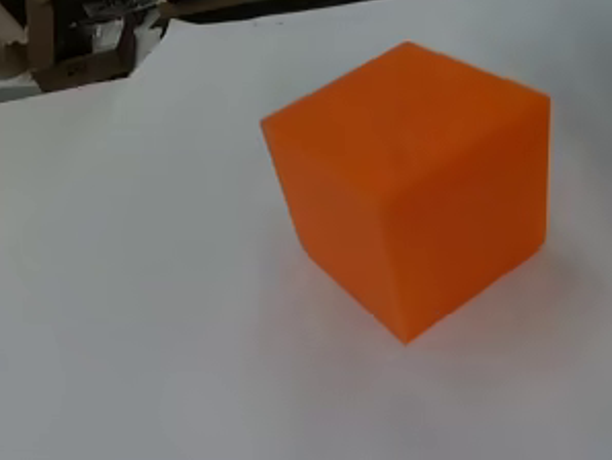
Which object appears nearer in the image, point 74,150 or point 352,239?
point 352,239

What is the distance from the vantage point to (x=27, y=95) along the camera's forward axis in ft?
5.051

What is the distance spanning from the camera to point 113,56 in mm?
1395

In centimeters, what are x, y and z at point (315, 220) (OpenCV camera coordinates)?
(0.2, -0.2, 13.7)

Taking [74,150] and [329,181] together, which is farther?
[74,150]

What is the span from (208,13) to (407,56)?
1.089 metres

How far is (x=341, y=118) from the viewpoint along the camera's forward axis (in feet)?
0.403

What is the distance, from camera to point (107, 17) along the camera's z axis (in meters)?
1.558

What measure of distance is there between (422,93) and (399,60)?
14 millimetres

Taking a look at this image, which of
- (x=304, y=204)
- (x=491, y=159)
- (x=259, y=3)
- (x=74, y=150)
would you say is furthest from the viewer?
(x=259, y=3)

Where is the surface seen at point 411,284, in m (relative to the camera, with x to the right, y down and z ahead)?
(0.021, 0.011, 0.121)

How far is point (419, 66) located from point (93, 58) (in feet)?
4.610

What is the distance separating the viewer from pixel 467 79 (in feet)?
0.400

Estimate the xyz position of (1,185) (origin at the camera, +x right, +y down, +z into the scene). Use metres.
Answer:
(-0.260, -0.038, 0.538)

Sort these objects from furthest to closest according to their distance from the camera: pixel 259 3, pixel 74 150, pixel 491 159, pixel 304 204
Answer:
1. pixel 259 3
2. pixel 74 150
3. pixel 304 204
4. pixel 491 159

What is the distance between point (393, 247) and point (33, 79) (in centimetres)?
150.9

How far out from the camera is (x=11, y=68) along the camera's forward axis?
1.547 metres

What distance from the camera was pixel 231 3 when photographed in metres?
1.129

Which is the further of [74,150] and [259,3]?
[259,3]

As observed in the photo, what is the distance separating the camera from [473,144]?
10.9 centimetres

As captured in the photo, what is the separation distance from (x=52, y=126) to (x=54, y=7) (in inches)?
35.54

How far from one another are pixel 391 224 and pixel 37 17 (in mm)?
1442

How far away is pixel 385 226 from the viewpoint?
108 millimetres
